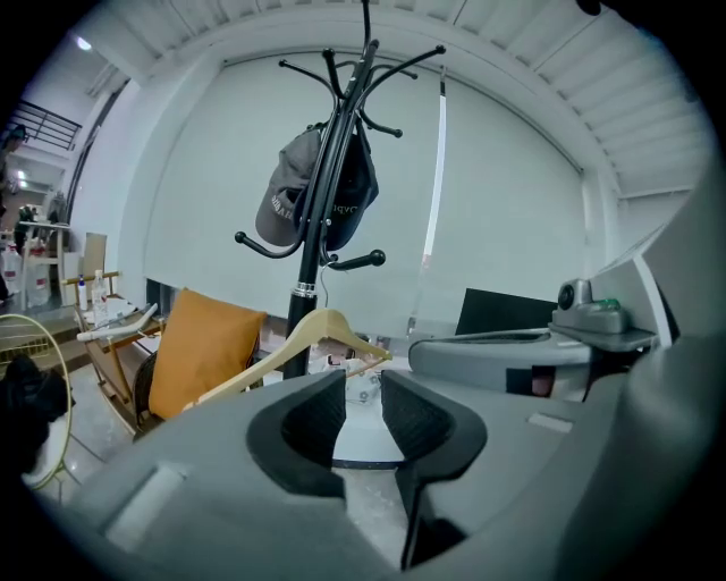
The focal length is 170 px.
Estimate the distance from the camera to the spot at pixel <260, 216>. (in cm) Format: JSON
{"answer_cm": 34.8}

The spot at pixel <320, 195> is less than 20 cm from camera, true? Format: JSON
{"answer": false}

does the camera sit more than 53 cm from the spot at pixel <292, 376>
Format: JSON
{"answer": false}

